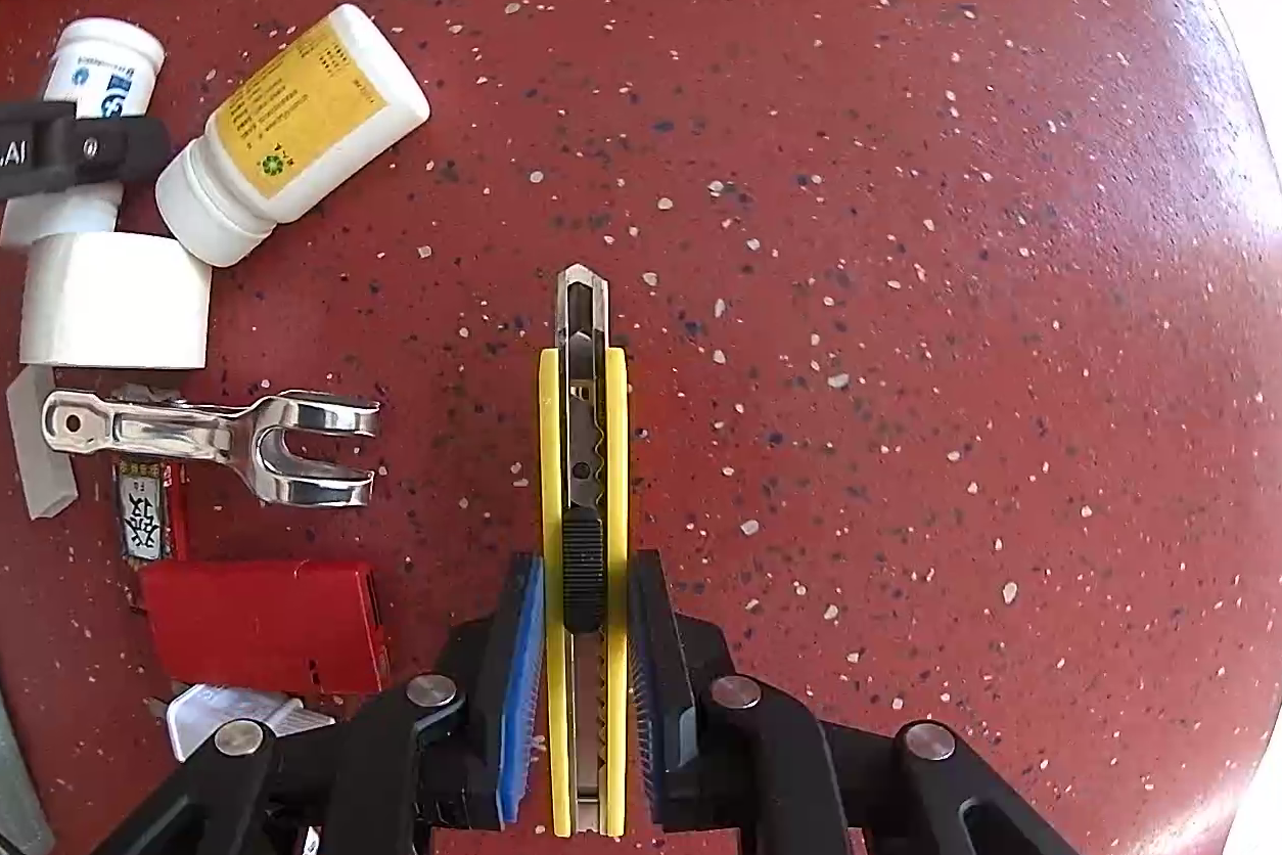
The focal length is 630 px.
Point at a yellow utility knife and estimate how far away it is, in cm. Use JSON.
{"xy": [582, 370], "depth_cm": 12.3}
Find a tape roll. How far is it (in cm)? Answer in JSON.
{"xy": [105, 302], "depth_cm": 14.2}
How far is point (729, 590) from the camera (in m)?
0.162
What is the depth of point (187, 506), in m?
0.176
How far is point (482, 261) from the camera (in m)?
0.167
